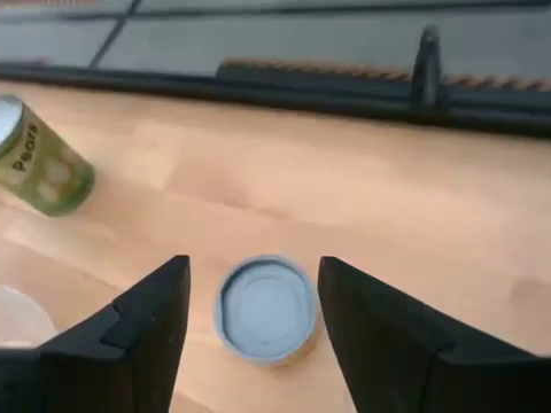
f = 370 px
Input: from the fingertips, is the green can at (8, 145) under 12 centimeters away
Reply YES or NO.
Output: NO.
